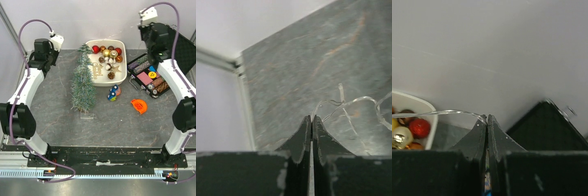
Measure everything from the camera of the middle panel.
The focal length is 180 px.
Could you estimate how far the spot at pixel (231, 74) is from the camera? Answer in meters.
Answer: 0.572 meters
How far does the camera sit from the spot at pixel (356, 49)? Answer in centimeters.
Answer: 36.5 centimeters
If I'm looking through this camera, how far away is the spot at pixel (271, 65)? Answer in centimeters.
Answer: 47.1 centimeters
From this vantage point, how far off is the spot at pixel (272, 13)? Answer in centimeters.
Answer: 41.6 centimeters
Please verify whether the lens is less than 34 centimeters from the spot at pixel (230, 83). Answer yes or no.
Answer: no
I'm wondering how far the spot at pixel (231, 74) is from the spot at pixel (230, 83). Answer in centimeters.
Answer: 3.0 centimeters
